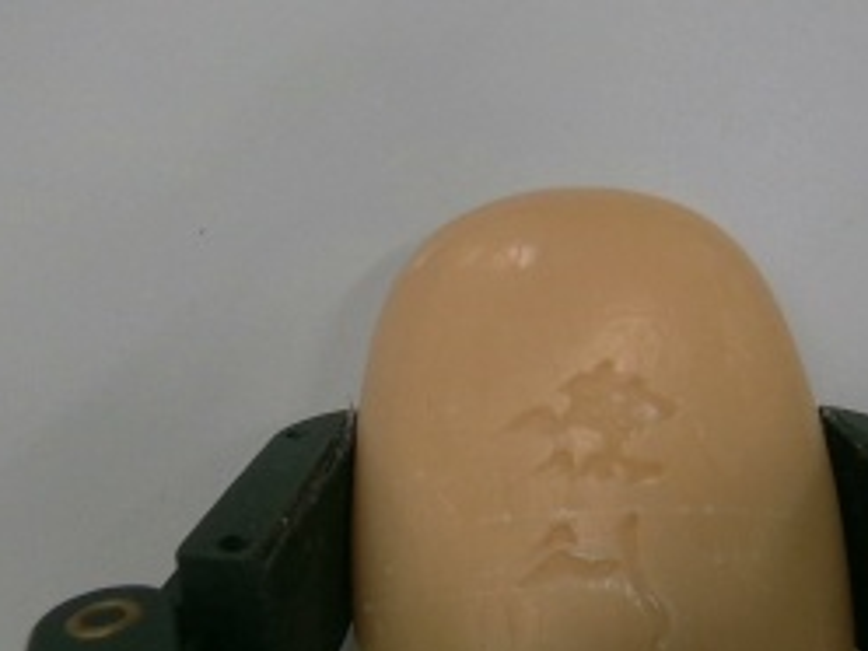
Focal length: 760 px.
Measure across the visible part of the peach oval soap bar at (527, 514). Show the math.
Real size ~ 5.2 cm
Endpoints: (358, 514), (834, 514)
Size in the image = 834 - 358 = 476 px
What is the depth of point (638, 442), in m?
0.077
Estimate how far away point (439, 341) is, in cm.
8.5
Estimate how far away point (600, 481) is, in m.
0.076
